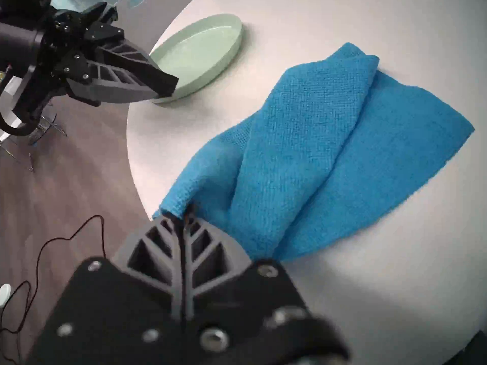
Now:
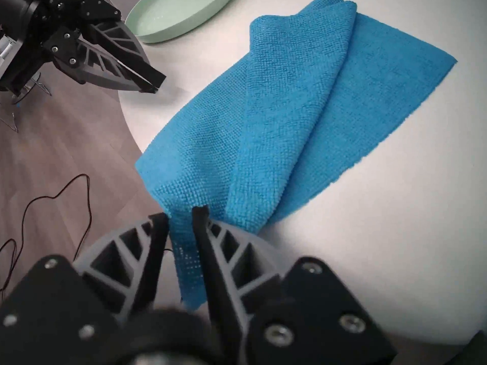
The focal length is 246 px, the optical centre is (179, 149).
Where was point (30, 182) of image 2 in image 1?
[45, 224]
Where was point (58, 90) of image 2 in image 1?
[73, 131]
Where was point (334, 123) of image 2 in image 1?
[347, 193]
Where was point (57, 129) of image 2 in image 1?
[72, 170]
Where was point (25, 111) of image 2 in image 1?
[42, 152]
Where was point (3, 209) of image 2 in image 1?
[18, 251]
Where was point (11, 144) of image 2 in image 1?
[27, 185]
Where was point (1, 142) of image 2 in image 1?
[18, 183]
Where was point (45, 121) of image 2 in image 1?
[61, 162]
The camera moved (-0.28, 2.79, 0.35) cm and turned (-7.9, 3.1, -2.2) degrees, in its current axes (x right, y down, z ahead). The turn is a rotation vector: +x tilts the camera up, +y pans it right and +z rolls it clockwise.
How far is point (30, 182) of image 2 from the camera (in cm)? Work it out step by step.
Same point in image 1: (45, 224)
Lens distortion: too large to triangulate
Depth ~ 179.9 cm
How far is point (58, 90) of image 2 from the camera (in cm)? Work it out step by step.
Same point in image 1: (73, 131)
Lens distortion: small
Corrected for the turn = (73, 131) rotated by (7.9, -3.1, 2.2) degrees = (56, 91)
Parallax in x = 56 - 58 = -2 px, too small to triangulate
Depth ~ 248.8 cm
